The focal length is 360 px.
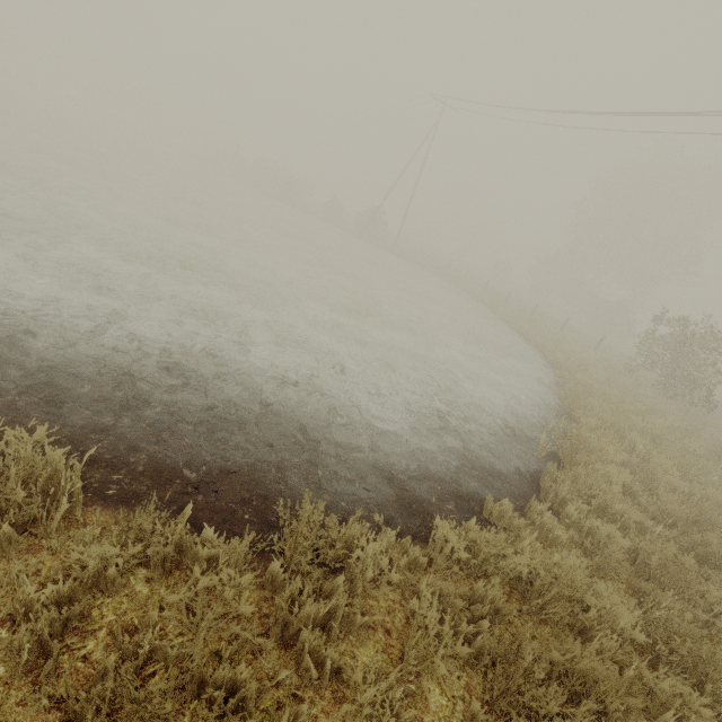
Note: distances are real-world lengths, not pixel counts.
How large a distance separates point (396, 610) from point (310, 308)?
8021 millimetres

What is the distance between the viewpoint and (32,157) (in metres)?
14.0

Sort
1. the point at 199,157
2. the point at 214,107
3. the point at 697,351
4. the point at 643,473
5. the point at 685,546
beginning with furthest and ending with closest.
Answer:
the point at 214,107
the point at 199,157
the point at 697,351
the point at 643,473
the point at 685,546

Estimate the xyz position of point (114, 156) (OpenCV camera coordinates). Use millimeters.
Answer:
(-16110, -13382, 23594)

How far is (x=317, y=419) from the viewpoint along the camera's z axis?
204 inches

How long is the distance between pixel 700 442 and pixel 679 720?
10.1 metres

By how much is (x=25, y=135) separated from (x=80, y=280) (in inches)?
757

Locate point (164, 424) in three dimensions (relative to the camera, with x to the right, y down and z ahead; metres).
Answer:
(-2.15, 0.70, 3.94)

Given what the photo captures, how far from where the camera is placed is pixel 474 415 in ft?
24.4

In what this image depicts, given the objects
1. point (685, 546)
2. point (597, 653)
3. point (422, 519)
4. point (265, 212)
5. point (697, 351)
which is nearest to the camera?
point (597, 653)

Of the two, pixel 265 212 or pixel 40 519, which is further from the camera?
pixel 265 212

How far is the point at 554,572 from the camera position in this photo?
3598mm

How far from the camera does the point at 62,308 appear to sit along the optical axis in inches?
209

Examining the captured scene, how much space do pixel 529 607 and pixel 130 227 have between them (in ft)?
41.0

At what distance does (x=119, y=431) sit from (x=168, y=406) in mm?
650

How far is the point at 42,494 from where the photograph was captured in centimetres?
259

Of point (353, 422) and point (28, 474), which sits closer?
point (28, 474)

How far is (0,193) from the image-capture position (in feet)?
29.1

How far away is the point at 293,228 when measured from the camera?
945 inches

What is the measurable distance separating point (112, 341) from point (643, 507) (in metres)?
8.79

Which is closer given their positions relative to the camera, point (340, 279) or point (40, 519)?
point (40, 519)

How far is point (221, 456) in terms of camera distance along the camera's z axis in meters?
3.84

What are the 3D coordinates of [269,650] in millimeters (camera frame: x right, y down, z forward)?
(-611, 1922, 2398)
